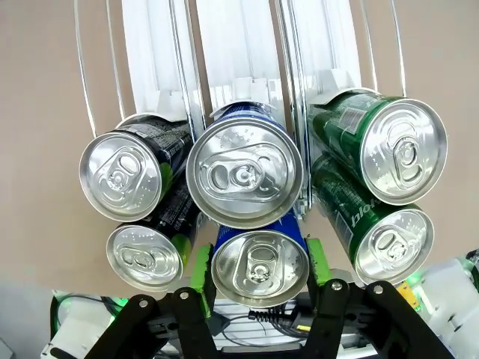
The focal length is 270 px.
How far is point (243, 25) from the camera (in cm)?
21.2
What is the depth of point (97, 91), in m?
0.242
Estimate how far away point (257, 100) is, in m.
0.231
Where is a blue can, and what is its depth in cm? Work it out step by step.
Position in the image: (260, 265)
Edge pixels: (212, 273), (306, 253)
Apparent span = sqrt((306 - 212)^2 + (273 - 253)^2) = 96 px
Physical span ≈ 4.7 cm
Distance = focal length * physical span / apparent span = 270 * 4.7 / 96 = 13.2 cm
